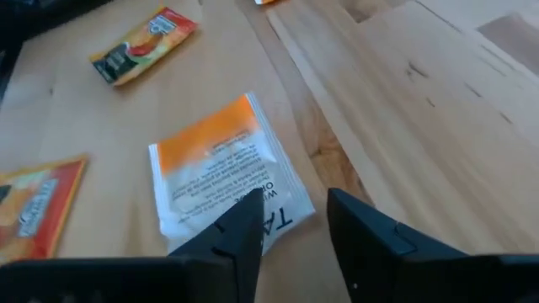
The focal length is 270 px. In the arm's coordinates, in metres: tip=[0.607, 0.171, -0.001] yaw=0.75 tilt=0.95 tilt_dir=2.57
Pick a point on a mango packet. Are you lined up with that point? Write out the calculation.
Mango packet: pixel (120, 63)
Going straight down, the gripper lands at: (301, 198)
Offset right in the picture ≈ -0.113 m
Offset up in the picture ≈ 0.101 m
Picture right, in the arm's axes = (cos(yaw), sin(yaw)) = (cos(0.75), sin(0.75)) = (0.732, 0.682)
Picture up, in the arm's axes = (-sin(yaw), cos(yaw)) = (-0.682, 0.732)
Move = offset right × picture right + offset up × picture up = -0.113 × (0.732, 0.682) + 0.101 × (-0.682, 0.732) = (-0.152, -0.003) m
New position = tip + move = (0.607, 0.171) + (-0.152, -0.003) = (0.455, 0.168) m
Distance to move = √((-0.152)² + (-0.003)²) = 0.152 m
Lined up (within 0.02 m)? 0.152 ≥ 0.02, so no
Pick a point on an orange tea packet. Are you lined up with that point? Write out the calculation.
Orange tea packet: pixel (38, 188)
Going straight down, the gripper lands at: (301, 198)
Offset right in the picture ≈ -0.139 m
Offset up in the picture ≈ 0.016 m
Picture right, in the arm's axes = (cos(yaw), sin(yaw)) = (cos(0.75), sin(0.75)) = (0.732, 0.682)
Picture up, in the arm's axes = (-sin(yaw), cos(yaw)) = (-0.682, 0.732)
Move = offset right × picture right + offset up × picture up = -0.139 × (0.732, 0.682) + 0.016 × (-0.682, 0.732) = (-0.113, -0.083) m
New position = tip + move = (0.607, 0.171) + (-0.113, -0.083) = (0.494, 0.088) m
Distance to move = √((-0.113)² + (-0.083)²) = 0.140 m
Lined up (within 0.02 m)? 0.140 ≥ 0.02, so no
